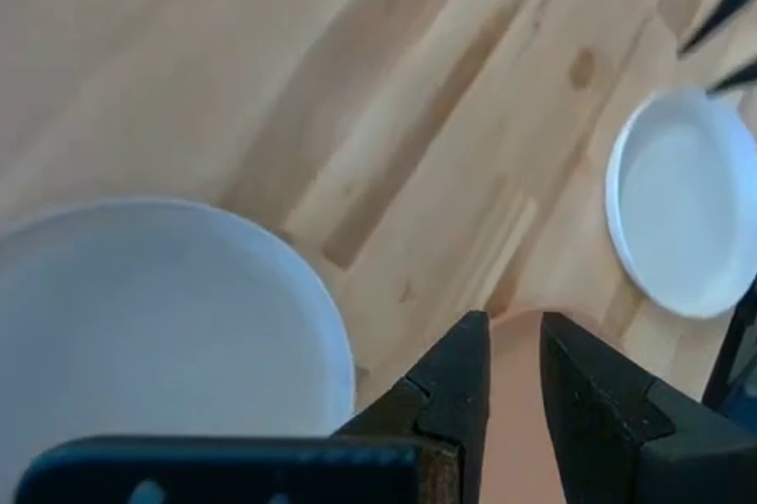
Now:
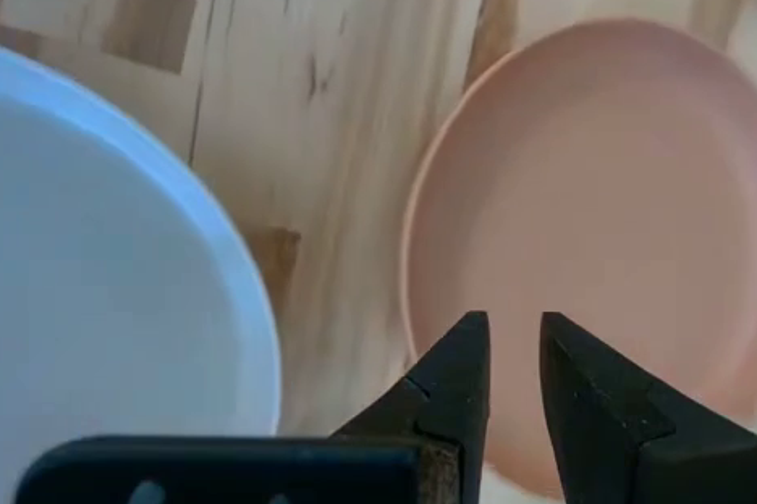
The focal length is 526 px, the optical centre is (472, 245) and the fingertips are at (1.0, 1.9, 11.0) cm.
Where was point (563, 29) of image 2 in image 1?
[539, 309]
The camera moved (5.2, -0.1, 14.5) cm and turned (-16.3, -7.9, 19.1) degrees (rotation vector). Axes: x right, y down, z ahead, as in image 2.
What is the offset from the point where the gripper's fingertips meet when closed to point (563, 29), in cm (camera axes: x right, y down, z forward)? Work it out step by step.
In image 1: (539, 309)
Lens distortion: small
Corrected for the turn = (539, 309) rotated by (16.3, 7.9, -19.1) degrees = (608, 121)
Shift in y = 121 - 29 = 92 px
Pixels from centre = 121 - 245 = -124 px
Depth = (focal length * move down - pixels from centre * move ahead) / shift = (526 * (-0.1) - (-124) * 14.5) / 92 = (-52.6 - (-1798)) / 92 = 1745.4 / 92 = 19.0 cm
Right of the camera = (x - centre x) * depth / focal length = (563 - 472) * 19.0 / 526 = 3.3 cm
Down from the camera = (y - centre y) * depth / focal length = (29 - 245) * 19.0 / 526 = -7.8 cm
Offset = (right, down, depth) - fingertips = (3.3, -7.8, 19.0) - (1.0, 1.9, 11.0) = (2.3, -9.7, 8.0) cm
Between the fingers? no
